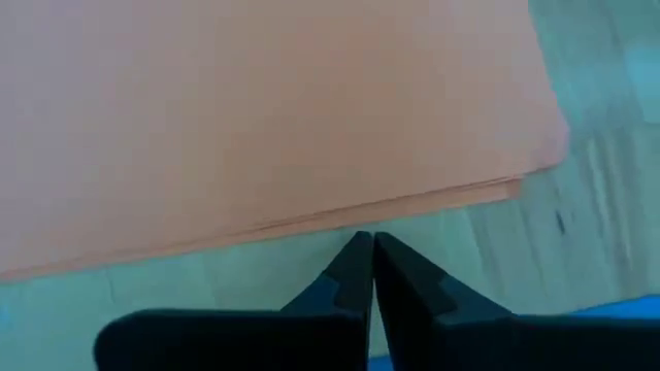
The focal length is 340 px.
Measure the spot at column 543, row 43 to the spot at column 129, row 173, straight line. Give it in cm. Just the number.
=> 14.5
From where this photo was taken, how far away is the spot at column 137, row 305? Give it in cm. Just the number.
=> 9.9
If you measured straight from the spot at column 283, row 222 to the spot at column 152, row 152 with a ruler, what would you get? Give it in cm. Just the number.
=> 4.6
Looking at this photo, what's the depth of the spot at column 283, row 222? Give it in cm. Just the number.
=> 10.5
What's the straight distance from the spot at column 59, row 54 over to the spot at column 137, row 305? Give it in cm. Just the number.
=> 8.1
How far from the camera would you say the spot at column 152, row 152 is? Give it in cm. Just the number.
=> 10.2
What distance separates the spot at column 305, row 177 from the camera? Give it in cm. Just the number.
=> 10.6
distance camera the spot at column 543, row 43
Give it in cm. Just the number.
=> 11.6
